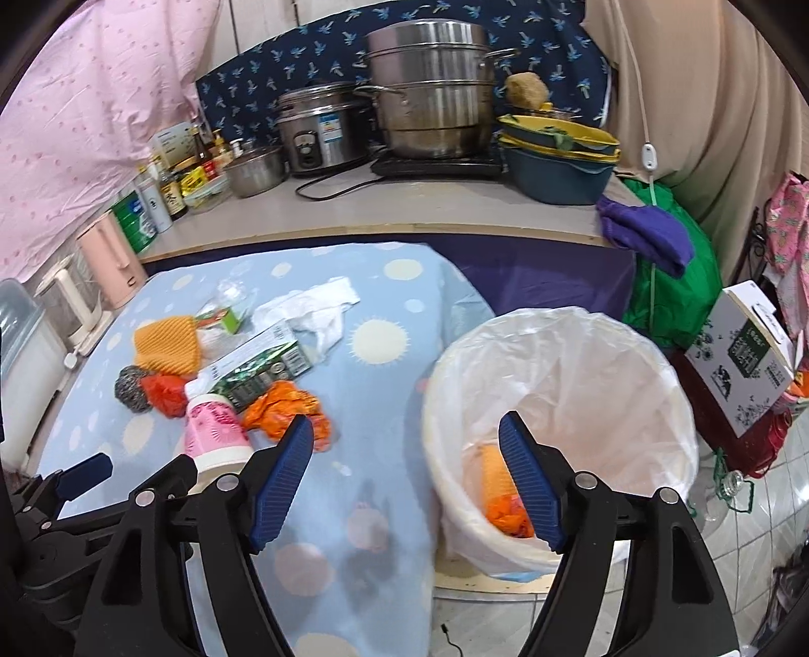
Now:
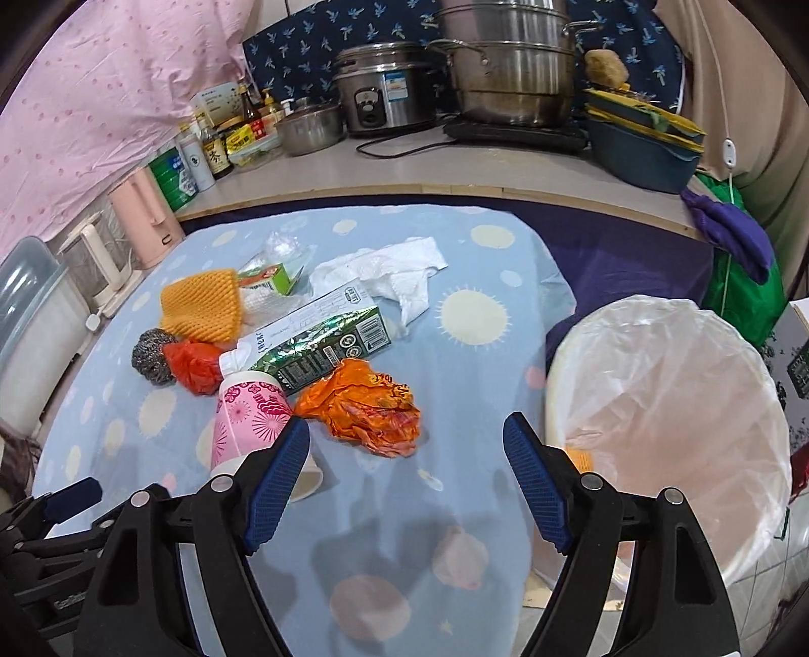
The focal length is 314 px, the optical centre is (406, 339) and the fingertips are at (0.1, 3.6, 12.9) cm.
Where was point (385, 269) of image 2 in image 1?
[308, 308]
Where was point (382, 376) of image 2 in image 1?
[301, 392]
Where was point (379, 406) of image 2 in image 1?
[297, 413]
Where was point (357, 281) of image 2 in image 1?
[283, 321]
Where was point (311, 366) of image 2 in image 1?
[253, 388]
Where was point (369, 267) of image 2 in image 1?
[296, 307]
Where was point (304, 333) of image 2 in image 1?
[245, 363]
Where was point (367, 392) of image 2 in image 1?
[289, 404]
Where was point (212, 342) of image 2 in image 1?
[179, 374]
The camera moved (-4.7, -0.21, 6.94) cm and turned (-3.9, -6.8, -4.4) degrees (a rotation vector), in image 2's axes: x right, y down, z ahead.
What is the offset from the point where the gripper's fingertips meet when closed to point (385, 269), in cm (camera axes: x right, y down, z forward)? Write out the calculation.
Same point in image 1: (308, 308)
Lens distortion: too large to triangulate
Depth by eye: about 28.9 cm
Right of the camera: about -2.0 cm
Down from the camera: about -6.6 cm
From the fingertips = (right, down, depth) - fingertips = (-2.0, -6.6, 28.9) - (0.1, 3.6, 12.9) = (-2.1, -10.2, 16.0) cm
Between the fingers? no
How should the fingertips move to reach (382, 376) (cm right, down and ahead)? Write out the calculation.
Same point in image 1: (301, 392)
Lens distortion: too large to triangulate
Depth by eye: about 20.7 cm
Right of the camera = (x - centre x) * depth / focal length = (382 - 406) * 20.7 / 314 = -1.6 cm
Down from the camera = (y - centre y) * depth / focal length = (376 - 339) * 20.7 / 314 = 2.4 cm
From the fingertips = (right, down, depth) - fingertips = (-1.6, 2.4, 20.7) - (0.1, 3.6, 12.9) = (-1.7, -1.2, 7.8) cm
Between the fingers? no
